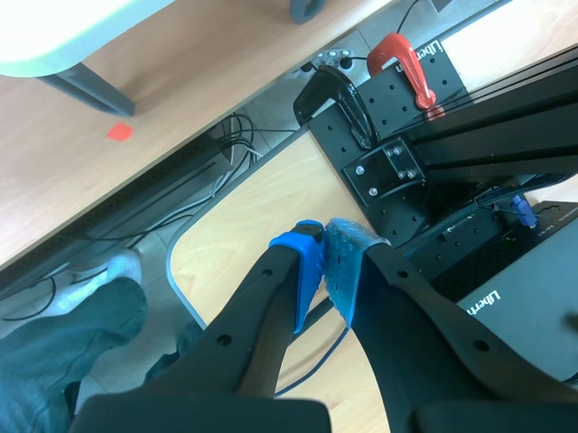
pixel of the red clamp	(406, 63)
the spot at pixel (393, 19)-the spot at pixel (389, 118) closer to camera	The spot at pixel (389, 118).
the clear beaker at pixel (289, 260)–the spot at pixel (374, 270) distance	Clear beaker not found.
